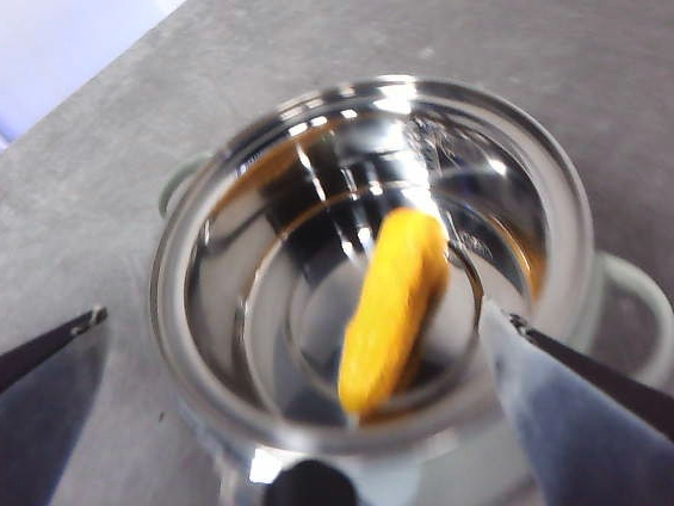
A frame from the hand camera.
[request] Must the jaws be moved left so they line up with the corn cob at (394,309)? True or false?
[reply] false
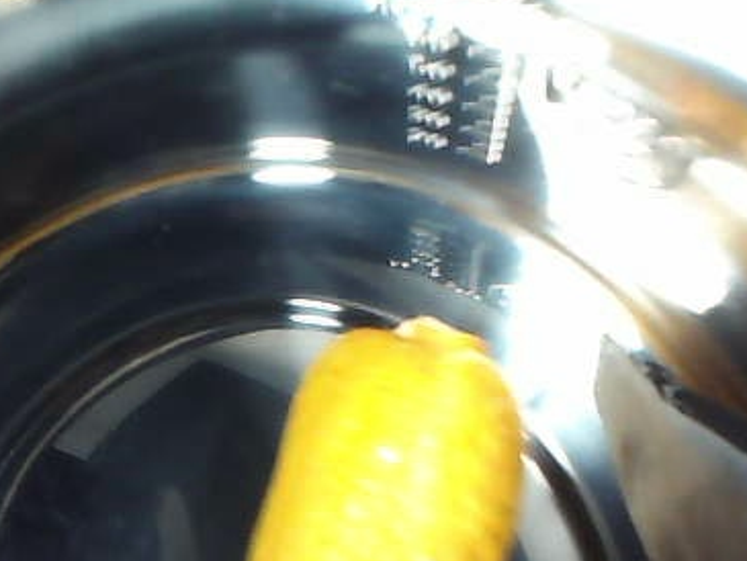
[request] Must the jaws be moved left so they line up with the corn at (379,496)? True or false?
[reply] false
